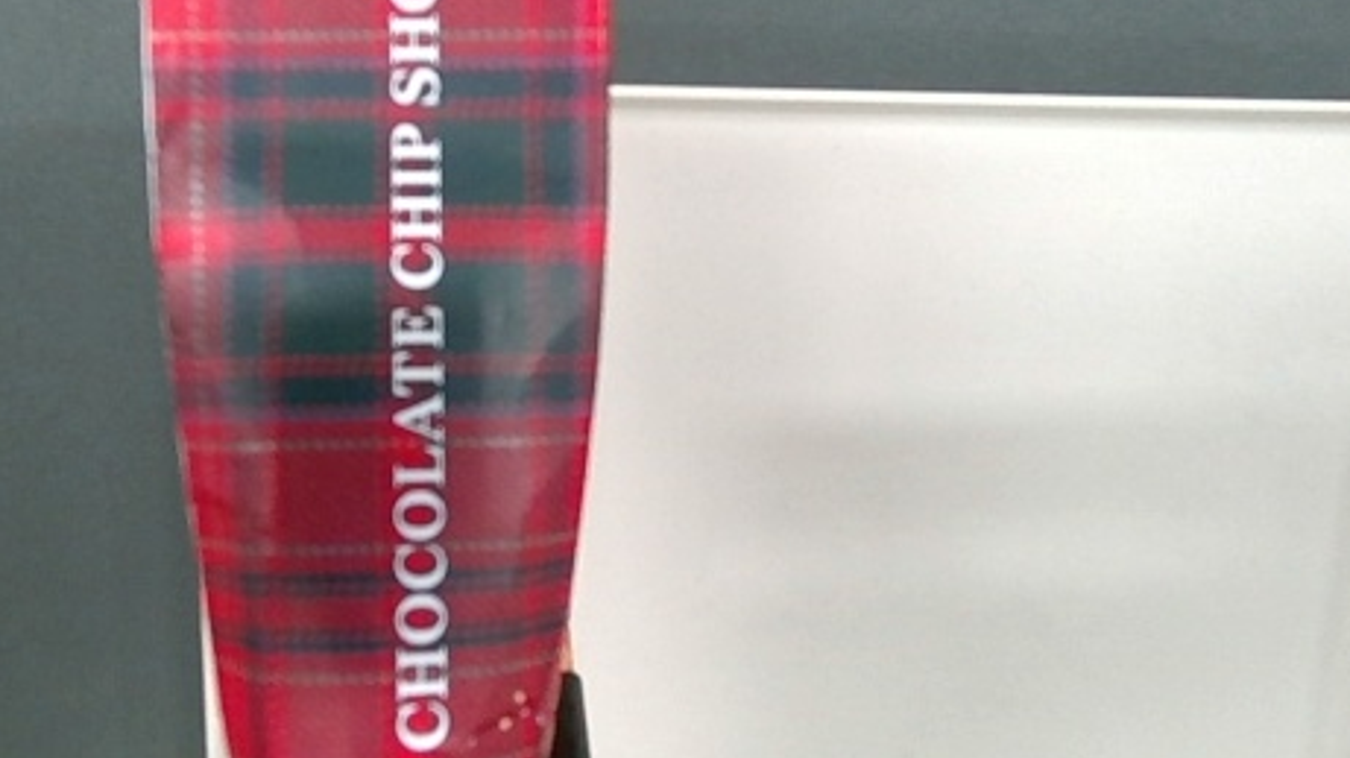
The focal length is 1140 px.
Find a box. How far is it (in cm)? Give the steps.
Position in the image: (373, 370)
Edge pixels: (168, 336), (598, 336)
Apparent size = 598 - 168 = 430 px
Real size ≈ 4.0 cm
Distance from the camera = focal length * real size / apparent size = 1140 * 4.0 / 430 = 10.6 cm
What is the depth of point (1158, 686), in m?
0.370
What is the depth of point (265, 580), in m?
0.106
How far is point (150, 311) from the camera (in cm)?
32.8
